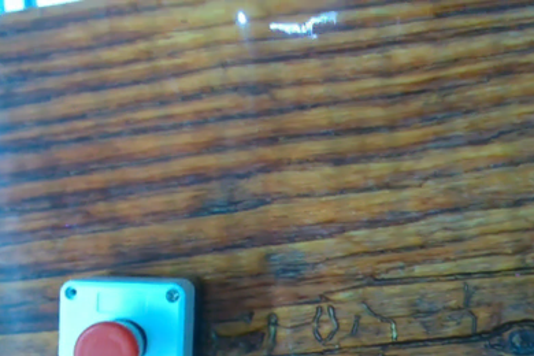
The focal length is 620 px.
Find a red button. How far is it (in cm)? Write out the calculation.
Location: (108, 344)
Opposite edges: (74, 353), (140, 353)
Size in the image = 140 - 74 = 66 px
Actual size ≈ 3.4 cm
Distance = focal length × actual size / size in the image = 620 × 3.4 / 66 = 31.9 cm
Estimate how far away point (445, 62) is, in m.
0.427
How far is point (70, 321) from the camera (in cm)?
35.7
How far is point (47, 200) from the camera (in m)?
0.424
